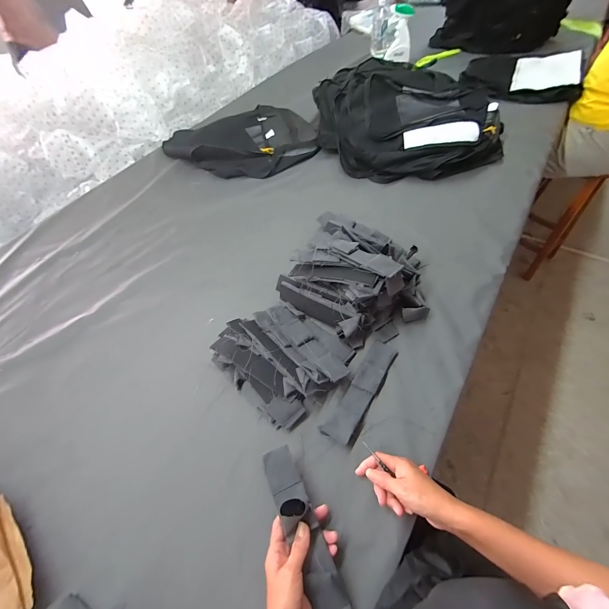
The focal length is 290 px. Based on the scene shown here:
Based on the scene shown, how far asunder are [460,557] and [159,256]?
0.86 m

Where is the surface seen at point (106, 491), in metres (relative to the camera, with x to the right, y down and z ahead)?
(-0.337, 0.318, 0.497)

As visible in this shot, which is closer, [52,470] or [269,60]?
[52,470]

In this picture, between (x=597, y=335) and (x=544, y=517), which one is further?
(x=597, y=335)

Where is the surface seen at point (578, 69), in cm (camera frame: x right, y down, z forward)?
(115.5, -99.1, 123.3)

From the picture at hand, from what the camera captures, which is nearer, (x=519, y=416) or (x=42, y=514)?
(x=42, y=514)

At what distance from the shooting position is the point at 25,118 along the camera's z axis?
1315mm

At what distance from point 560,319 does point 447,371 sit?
3.980ft

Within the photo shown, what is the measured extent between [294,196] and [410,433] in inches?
29.81

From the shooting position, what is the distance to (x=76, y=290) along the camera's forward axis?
730mm

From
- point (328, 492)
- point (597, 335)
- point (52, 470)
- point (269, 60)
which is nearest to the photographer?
point (328, 492)

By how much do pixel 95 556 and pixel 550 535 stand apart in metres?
1.35

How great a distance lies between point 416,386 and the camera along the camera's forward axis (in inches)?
20.71

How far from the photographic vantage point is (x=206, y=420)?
0.54 meters

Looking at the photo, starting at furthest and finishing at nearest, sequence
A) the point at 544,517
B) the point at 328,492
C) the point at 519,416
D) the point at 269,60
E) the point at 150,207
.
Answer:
the point at 269,60 > the point at 519,416 > the point at 544,517 > the point at 150,207 > the point at 328,492

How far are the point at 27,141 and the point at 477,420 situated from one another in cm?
241.3

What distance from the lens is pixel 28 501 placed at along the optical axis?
18.84 inches

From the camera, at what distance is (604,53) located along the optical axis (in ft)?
3.72

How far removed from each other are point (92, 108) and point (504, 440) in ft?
7.12

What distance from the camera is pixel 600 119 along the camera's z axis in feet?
3.49

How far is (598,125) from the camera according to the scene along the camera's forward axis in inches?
42.45

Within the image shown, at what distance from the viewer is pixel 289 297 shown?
25.22 inches

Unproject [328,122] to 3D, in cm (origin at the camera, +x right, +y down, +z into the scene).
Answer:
(8.6, -64.0, 102.6)
